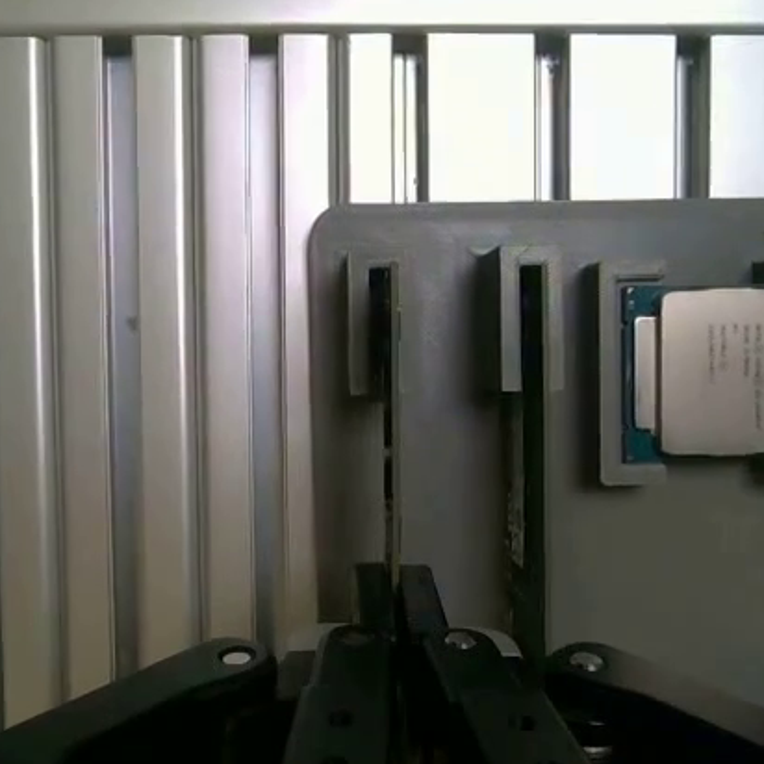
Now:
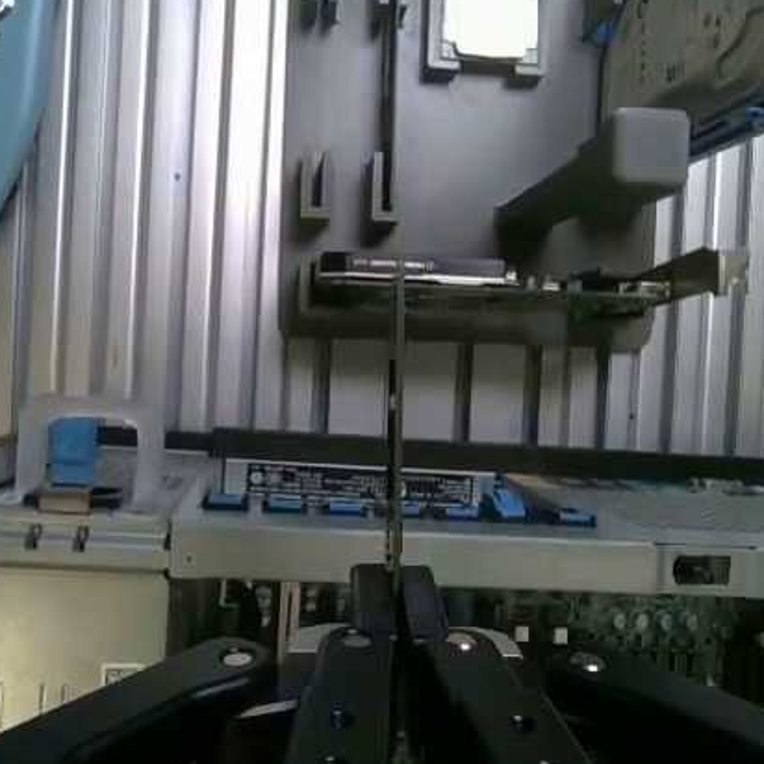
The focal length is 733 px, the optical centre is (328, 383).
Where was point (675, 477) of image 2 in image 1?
out of view
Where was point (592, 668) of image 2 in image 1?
on the gripper
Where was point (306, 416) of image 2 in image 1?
out of view
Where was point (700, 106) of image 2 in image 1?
out of view
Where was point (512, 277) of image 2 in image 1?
out of view
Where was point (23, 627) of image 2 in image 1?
out of view
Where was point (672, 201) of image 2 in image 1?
out of view
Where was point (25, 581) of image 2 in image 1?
out of view
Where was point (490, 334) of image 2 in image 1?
out of view
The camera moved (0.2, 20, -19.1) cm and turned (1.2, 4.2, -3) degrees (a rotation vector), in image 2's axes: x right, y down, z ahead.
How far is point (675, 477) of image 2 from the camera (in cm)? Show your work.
Match in image 1: out of view, so can't triangulate
Depth by eye ≈ 39.4 cm
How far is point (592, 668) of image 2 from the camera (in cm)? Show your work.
Match in image 1: it moves with the camera, so can't triangulate
Depth by eye ≈ 10.1 cm
